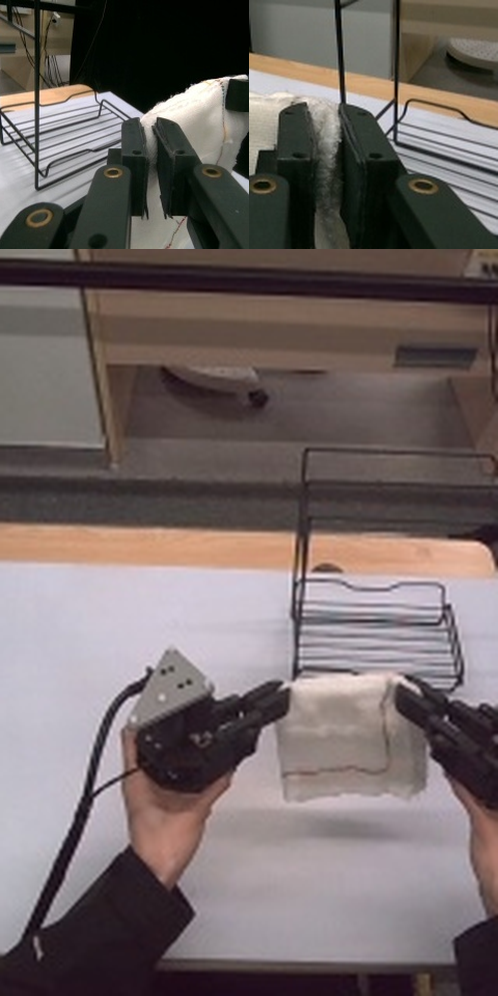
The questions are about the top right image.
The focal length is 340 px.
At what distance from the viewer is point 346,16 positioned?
1.594 meters

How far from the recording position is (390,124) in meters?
0.457

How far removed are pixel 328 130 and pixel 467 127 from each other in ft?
1.239

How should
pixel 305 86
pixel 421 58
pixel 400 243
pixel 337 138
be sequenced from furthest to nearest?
pixel 421 58
pixel 305 86
pixel 337 138
pixel 400 243

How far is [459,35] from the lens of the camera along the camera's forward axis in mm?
1511

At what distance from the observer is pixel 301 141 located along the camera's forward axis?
0.079 meters

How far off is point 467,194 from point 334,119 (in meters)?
0.285

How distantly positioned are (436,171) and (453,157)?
0.032 meters

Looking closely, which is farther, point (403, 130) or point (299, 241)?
point (403, 130)

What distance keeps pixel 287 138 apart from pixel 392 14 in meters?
1.513

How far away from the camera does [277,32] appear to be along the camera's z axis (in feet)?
5.976

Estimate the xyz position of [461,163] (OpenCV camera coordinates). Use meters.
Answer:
(0.090, 0.041, 0.397)

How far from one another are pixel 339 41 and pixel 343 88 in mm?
39

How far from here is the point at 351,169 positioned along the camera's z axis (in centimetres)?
8.4

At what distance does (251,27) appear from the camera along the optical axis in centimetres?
187.6

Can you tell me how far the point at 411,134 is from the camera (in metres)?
0.441

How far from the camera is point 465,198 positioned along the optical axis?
1.168ft

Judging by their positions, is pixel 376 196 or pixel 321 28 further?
pixel 321 28

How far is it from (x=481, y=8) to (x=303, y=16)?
823 mm

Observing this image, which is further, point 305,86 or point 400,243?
point 305,86

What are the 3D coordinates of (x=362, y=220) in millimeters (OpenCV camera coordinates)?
(-3, 21, 79)

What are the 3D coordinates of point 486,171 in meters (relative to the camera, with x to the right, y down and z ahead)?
(0.112, 0.048, 0.387)

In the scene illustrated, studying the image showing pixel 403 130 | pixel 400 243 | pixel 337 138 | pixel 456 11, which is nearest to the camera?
pixel 400 243
